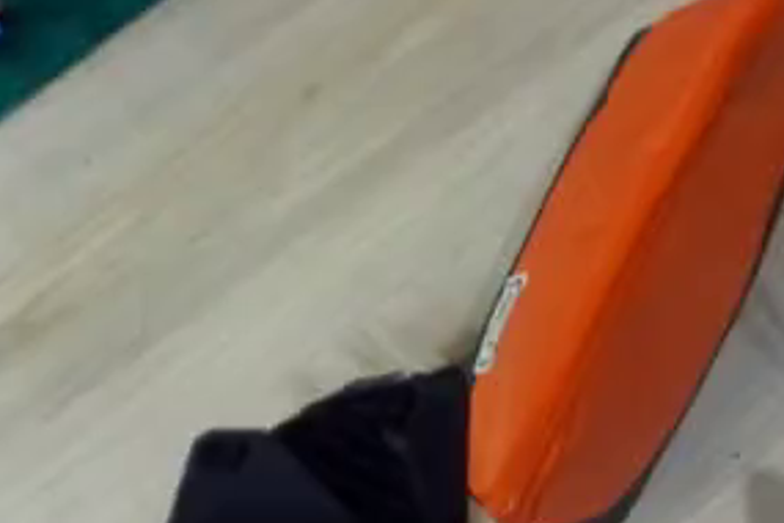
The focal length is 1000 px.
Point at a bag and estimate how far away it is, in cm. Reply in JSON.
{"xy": [656, 227], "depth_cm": 31.3}
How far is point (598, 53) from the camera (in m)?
0.44
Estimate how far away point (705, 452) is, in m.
0.39
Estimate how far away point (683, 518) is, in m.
0.38
